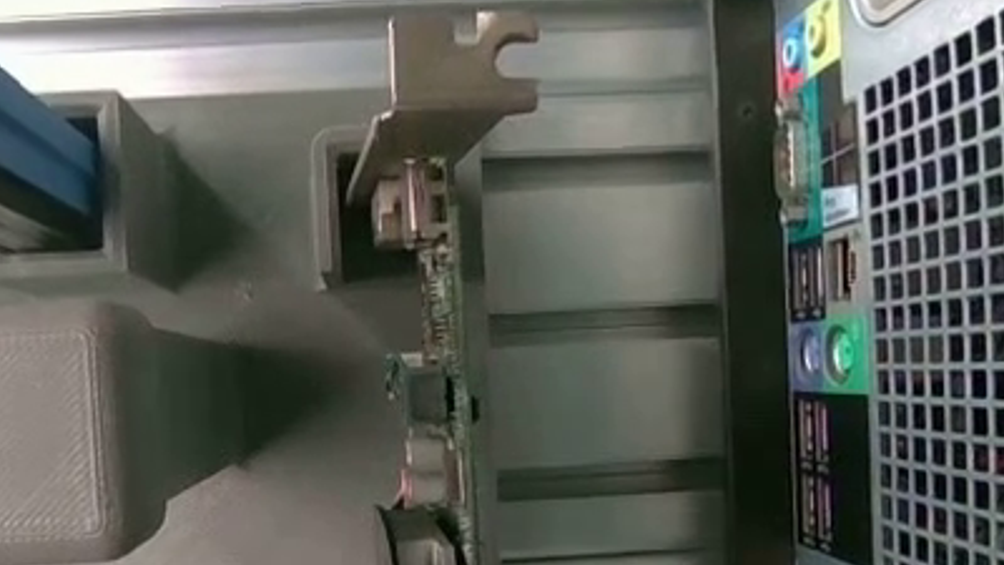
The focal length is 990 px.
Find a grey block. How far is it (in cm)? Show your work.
Position in the image: (38, 428)
Opposite edges: (47, 302), (62, 562)
Size in pixels = √((62 - 47)² + (562 - 302)²) = 260 px
Real size ≈ 2.8 cm
Distance = focal length × real size / size in pixels = 990 × 2.8 / 260 = 10.7 cm
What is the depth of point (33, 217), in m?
0.177
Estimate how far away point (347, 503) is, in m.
0.247
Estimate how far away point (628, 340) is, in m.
0.253
